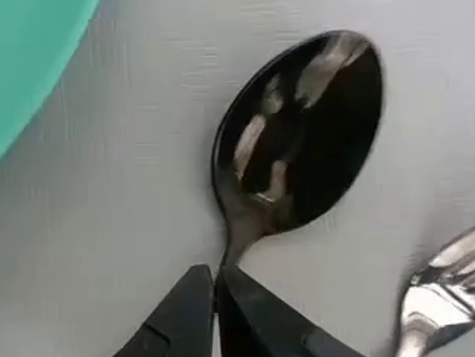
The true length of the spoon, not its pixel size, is 2 inches.
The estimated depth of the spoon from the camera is 5 inches.
